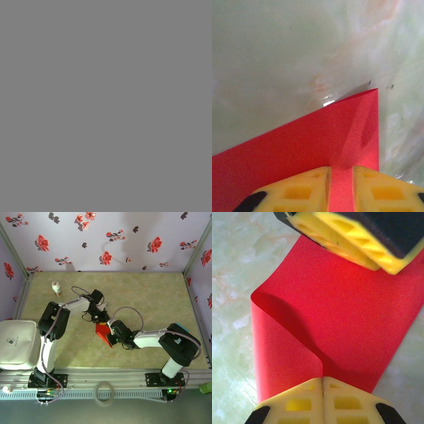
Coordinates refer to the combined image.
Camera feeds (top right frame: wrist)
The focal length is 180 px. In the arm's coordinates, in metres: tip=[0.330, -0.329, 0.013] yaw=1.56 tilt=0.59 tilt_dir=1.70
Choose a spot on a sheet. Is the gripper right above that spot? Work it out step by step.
Sheet: pixel (308, 144)
Where the gripper would land: (340, 163)
Error right in the picture ≈ -0.018 m
Error up in the picture ≈ 0.021 m
Picture right, in the arm's axes = (cos(yaw), sin(yaw)) = (cos(1.56), sin(1.56)) = (0.011, 1.000)
Picture up, in the arm's axes = (-sin(yaw), cos(yaw)) = (-1.000, 0.011)
Move = error right * picture right + error up * picture up = -0.018 * (0.011, 1.000) + 0.021 * (-1.000, 0.011) = (-0.021, -0.018) m
Target = tip + move = (0.330, -0.329) + (-0.021, -0.018) = (0.309, -0.347) m
Distance to move = sqrt((-0.021)^2 + (-0.018)^2) = 0.028 m
Lined up (within 0.02 m)? 0.028 >= 0.02, so no
